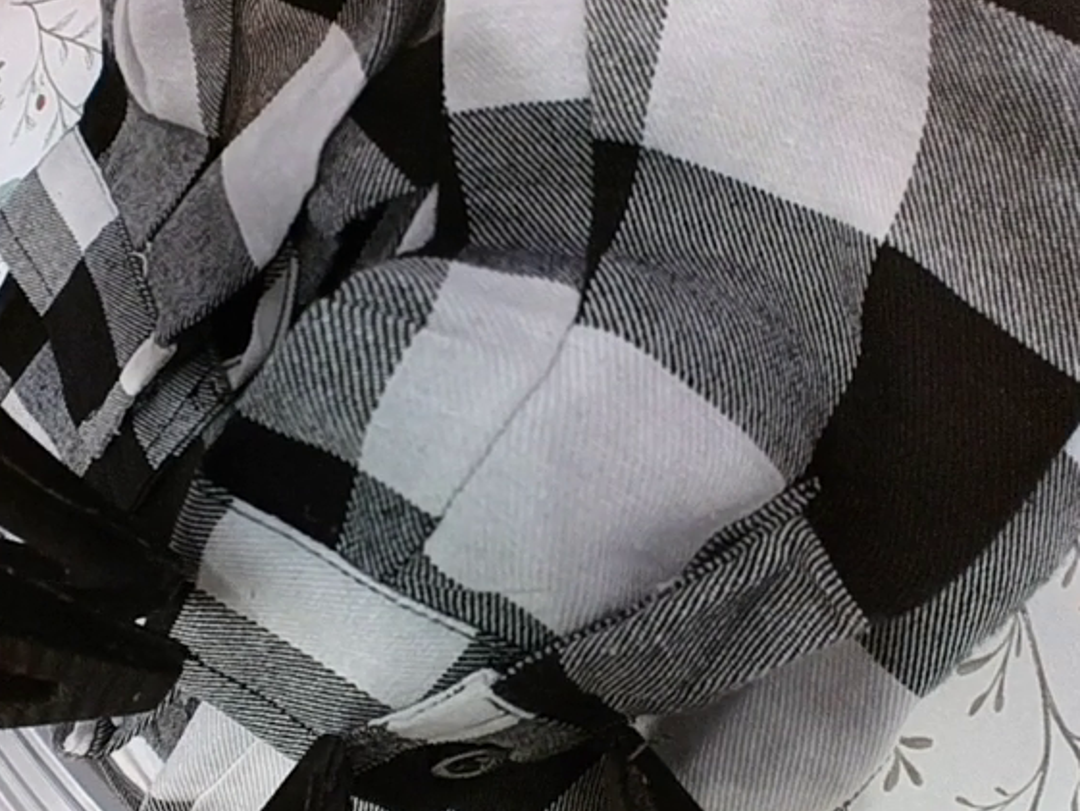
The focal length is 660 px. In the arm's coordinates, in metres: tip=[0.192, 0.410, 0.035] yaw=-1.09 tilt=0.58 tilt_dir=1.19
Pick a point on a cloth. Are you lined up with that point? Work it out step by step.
Cloth: pixel (663, 413)
Spot straight below the gripper: (480, 756)
Offset right in the picture ≈ 0.028 m
Offset up in the picture ≈ 0.053 m
Picture right, in the arm's axes = (cos(yaw), sin(yaw)) = (cos(-1.09), sin(-1.09)) = (0.462, -0.887)
Picture up, in the arm's axes = (-sin(yaw), cos(yaw)) = (0.887, 0.462)
Move = offset right × picture right + offset up × picture up = 0.028 × (0.462, -0.887) + 0.053 × (0.887, 0.462) = (0.060, 0.000) m
New position = tip + move = (0.192, 0.410) + (0.060, 0.000) = (0.252, 0.410) m
Distance to move = √(0.060² + 0.000²) = 0.060 m
Lined up (within 0.02 m)? 0.060 ≥ 0.02, so no
